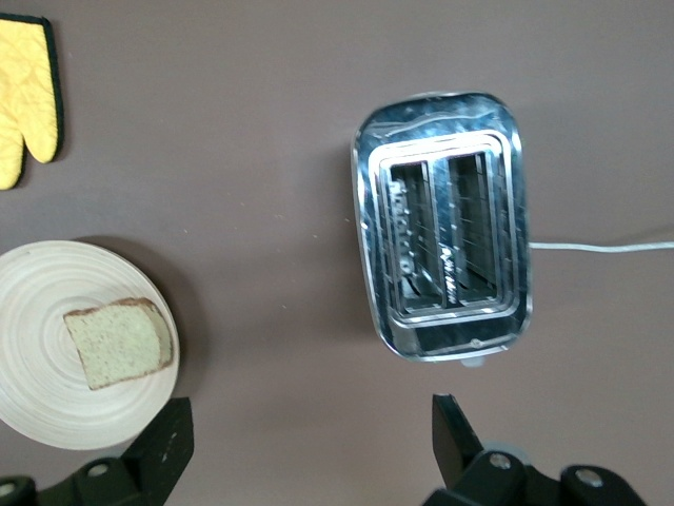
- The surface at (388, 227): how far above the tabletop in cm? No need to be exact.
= 18
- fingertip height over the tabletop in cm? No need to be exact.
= 40
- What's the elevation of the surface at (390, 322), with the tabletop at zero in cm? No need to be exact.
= 18
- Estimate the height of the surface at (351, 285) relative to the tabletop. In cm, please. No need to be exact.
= 0
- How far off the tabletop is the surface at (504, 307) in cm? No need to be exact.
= 18
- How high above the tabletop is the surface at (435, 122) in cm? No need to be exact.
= 18
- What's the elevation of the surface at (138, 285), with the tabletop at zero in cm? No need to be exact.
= 3
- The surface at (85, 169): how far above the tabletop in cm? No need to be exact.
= 0
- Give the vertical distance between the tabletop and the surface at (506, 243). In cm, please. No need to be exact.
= 17
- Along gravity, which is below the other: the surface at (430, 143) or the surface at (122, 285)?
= surface at (122, 285)
